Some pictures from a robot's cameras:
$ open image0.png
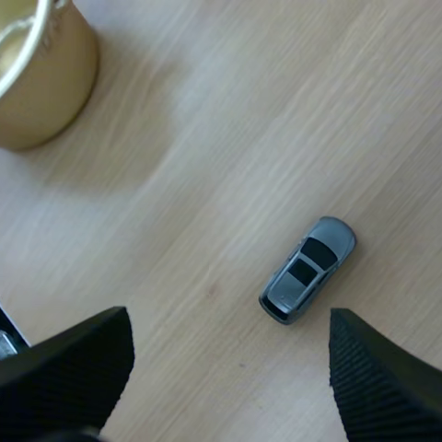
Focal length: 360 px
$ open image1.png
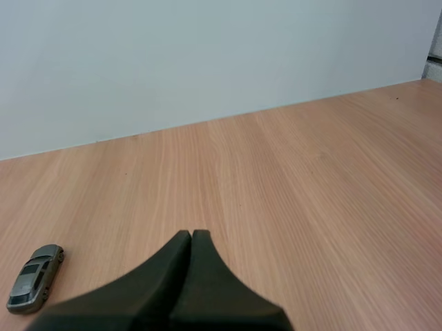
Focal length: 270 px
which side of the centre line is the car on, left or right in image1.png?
left
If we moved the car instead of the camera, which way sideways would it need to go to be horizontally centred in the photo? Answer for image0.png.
left
